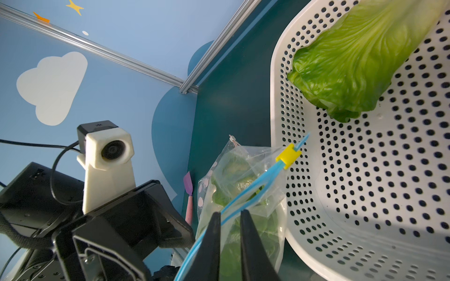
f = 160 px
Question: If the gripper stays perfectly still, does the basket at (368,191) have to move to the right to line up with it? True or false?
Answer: false

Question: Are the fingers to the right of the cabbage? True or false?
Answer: false

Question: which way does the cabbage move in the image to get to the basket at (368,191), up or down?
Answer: down

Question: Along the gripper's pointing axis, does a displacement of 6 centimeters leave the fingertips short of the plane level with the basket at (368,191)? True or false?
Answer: true

